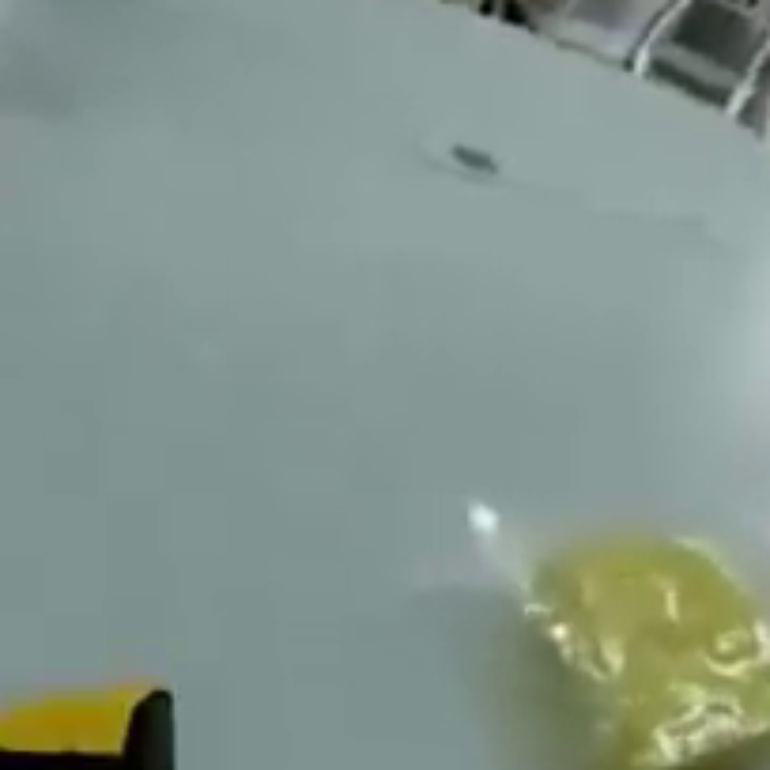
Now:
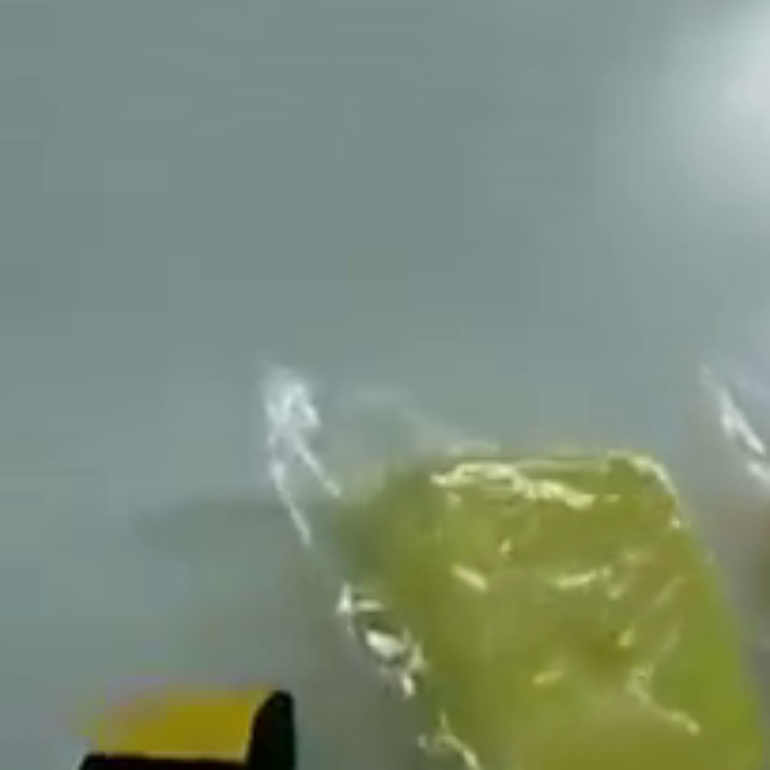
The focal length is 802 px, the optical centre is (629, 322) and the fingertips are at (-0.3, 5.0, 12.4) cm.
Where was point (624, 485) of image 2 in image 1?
[679, 553]
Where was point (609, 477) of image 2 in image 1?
[669, 549]
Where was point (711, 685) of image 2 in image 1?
[760, 695]
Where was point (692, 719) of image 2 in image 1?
[746, 716]
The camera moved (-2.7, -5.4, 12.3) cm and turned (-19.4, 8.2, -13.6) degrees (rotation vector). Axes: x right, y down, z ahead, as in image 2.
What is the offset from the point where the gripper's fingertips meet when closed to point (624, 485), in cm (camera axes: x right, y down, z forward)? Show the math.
In image 1: (679, 553)
Lens distortion: small
Corrected for the turn = (679, 553) rotated by (19.4, -8.2, 13.6) degrees = (542, 269)
Parallax in y = 269 − 485 = -216 px
Pixels from centre = 269 − 322 = -53 px
Depth = (focal length × move down − pixels from centre × move ahead) / parallax = (802 × (-5.4) − (-53) × 12.3) / (-216) = (-4330.8 − (-651.9)) / (-216) = -3678.9 / (-216) = 17.0 cm
Right of the camera = (x − centre x) × depth / focal length = (624 − 629) × 17.0 / 802 = -0.1 cm
Down from the camera = (y − centre y) × depth / focal length = (485 − 322) × 17.0 / 802 = 3.5 cm
From the fingertips = (right, down, depth) − fingertips = (-0.1, 3.5, 17.0) − (-0.3, 5.0, 12.4) = (0.2, -1.5, 4.6) cm
Between the fingers? no
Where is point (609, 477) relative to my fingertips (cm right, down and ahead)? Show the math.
In image 1: (669, 549)
Lens distortion: small
Corrected for the turn = (669, 549) rotated by (19.4, -8.2, 13.6) degrees = (533, 264)
Parallax in y = 264 − 477 = -213 px
Pixels from centre = 264 − 322 = -58 px
Depth = (focal length × move down − pixels from centre × move ahead) / parallax = (802 × (-5.4) − (-58) × 12.3) / (-213) = (-4330.8 − (-713.4)) / (-213) = -3617.4 / (-213) = 17.0 cm
Right of the camera = (x − centre x) × depth / focal length = (609 − 629) × 17.0 / 802 = -0.4 cm
Down from the camera = (y − centre y) × depth / focal length = (477 − 322) × 17.0 / 802 = 3.3 cm
From the fingertips = (right, down, depth) − fingertips = (-0.4, 3.3, 17.0) − (-0.3, 5.0, 12.4) = (-0.1, -1.7, 4.6) cm
Between the fingers? no
